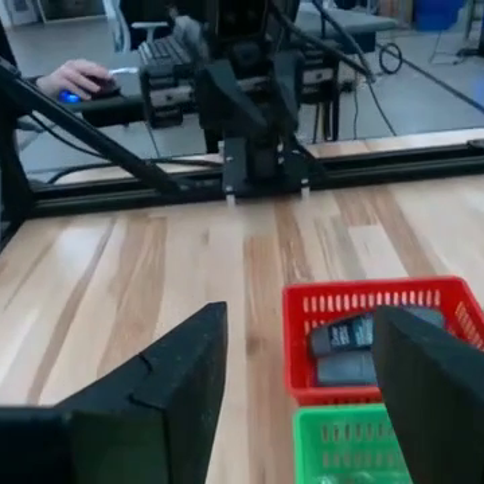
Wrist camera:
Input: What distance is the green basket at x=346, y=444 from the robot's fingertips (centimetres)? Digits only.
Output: 21.0
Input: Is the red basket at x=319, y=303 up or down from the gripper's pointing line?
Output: down
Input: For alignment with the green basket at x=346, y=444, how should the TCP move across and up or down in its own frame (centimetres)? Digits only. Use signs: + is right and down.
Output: 4.5, 16.5
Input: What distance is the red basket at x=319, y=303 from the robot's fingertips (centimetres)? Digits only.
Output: 27.5
